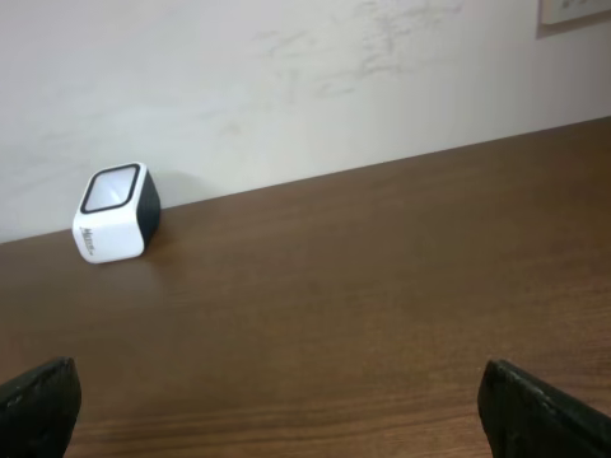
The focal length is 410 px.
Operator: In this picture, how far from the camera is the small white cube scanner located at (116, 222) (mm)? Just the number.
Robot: 511
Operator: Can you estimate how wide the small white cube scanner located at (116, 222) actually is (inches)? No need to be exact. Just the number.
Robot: 5
